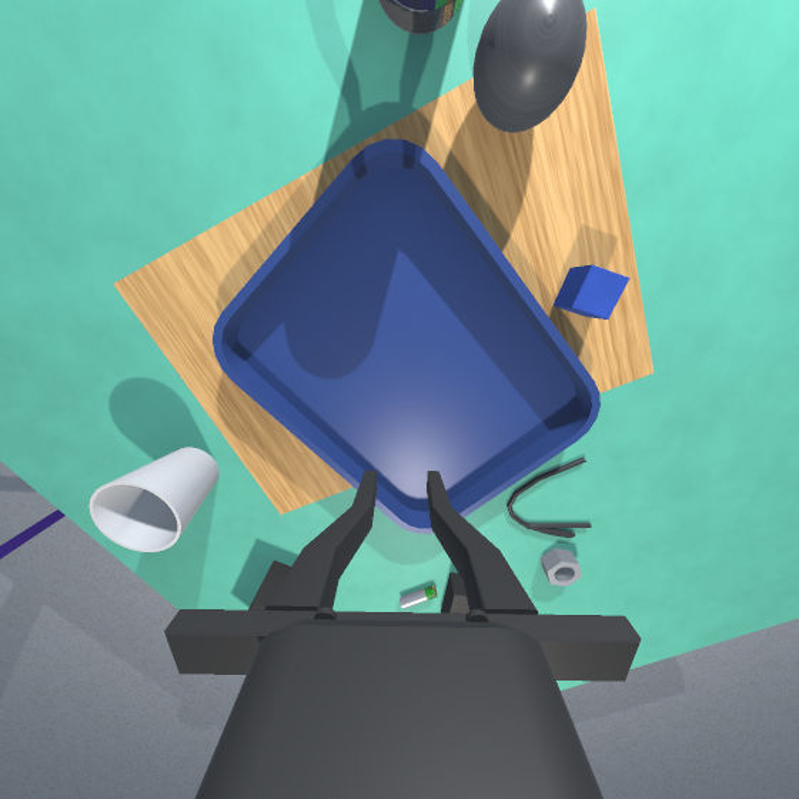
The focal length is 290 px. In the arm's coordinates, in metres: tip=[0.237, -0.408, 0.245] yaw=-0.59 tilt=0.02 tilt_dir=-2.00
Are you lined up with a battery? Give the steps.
Battery: pixel (418, 597)
Where the gripper would land: (402, 379)
Error right in the image ≈ 0.025 m
Error up in the image ≈ -0.296 m
Image right, in the arm's axes = (cos(yaw), sin(yaw)) = (cos(-0.59), sin(-0.59)) = (0.831, -0.556)
Image up, in the arm's axes = (-sin(yaw), cos(yaw)) = (0.556, 0.831)
Move = error right × image right + error up × image up = 0.025 × (0.831, -0.556) + (-0.296) × (0.556, 0.831) = (-0.144, -0.260) m
Goal = tip + move = (0.237, -0.408) + (-0.144, -0.260) = (0.093, -0.668) m
Distance to move = √((-0.144)² + (-0.260)²) = 0.297 m
Lined up (within 0.02 m)? 0.297 ≥ 0.02, so no
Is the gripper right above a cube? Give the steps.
Cube: pixel (591, 291)
Where the gripper would land: (402, 379)
Error right in the image ≈ 0.152 m
Error up in the image ≈ 0.084 m
Image right, in the arm's axes = (cos(yaw), sin(yaw)) = (cos(-0.59), sin(-0.59)) = (0.831, -0.556)
Image up, in the arm's axes = (-sin(yaw), cos(yaw)) = (0.556, 0.831)
Move = error right × image right + error up × image up = 0.152 × (0.831, -0.556) + 0.084 × (0.556, 0.831) = (0.173, -0.015) m
Goal = tip + move = (0.237, -0.408) + (0.173, -0.015) = (0.410, -0.423) m
Distance to move = √(0.173² + (-0.015)²) = 0.174 m
Lined up (within 0.02 m)? 0.174 ≥ 0.02, so no
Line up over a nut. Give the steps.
Nut: pixel (557, 561)
Where the gripper would land: (402, 379)
Error right in the image ≈ 0.191 m
Error up in the image ≈ -0.225 m
Image right, in the arm's axes = (cos(yaw), sin(yaw)) = (cos(-0.59), sin(-0.59)) = (0.831, -0.556)
Image up, in the arm's axes = (-sin(yaw), cos(yaw)) = (0.556, 0.831)
Move = error right × image right + error up × image up = 0.191 × (0.831, -0.556) + (-0.225) × (0.556, 0.831) = (0.034, -0.293) m
Goal = tip + move = (0.237, -0.408) + (0.034, -0.293) = (0.271, -0.701) m
Distance to move = √(0.034² + (-0.293)²) = 0.295 m
Lined up before moving (within 0.02 m)? 0.295 ≥ 0.02, so no
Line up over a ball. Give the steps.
Ball: pixel (528, 60)
Where the gripper would land: (402, 379)
Error right in the image ≈ 0.071 m
Error up in the image ≈ 0.207 m
Image right, in the arm's axes = (cos(yaw), sin(yaw)) = (cos(-0.59), sin(-0.59)) = (0.831, -0.556)
Image up, in the arm's axes = (-sin(yaw), cos(yaw)) = (0.556, 0.831)
Move = error right × image right + error up × image up = 0.071 × (0.831, -0.556) + 0.207 × (0.556, 0.831) = (0.174, 0.133) m
Goal = tip + move = (0.237, -0.408) + (0.174, 0.133) = (0.411, -0.275) m
Distance to move = √(0.174² + 0.133²) = 0.219 m
Lined up before moving (within 0.02 m)? 0.219 ≥ 0.02, so no
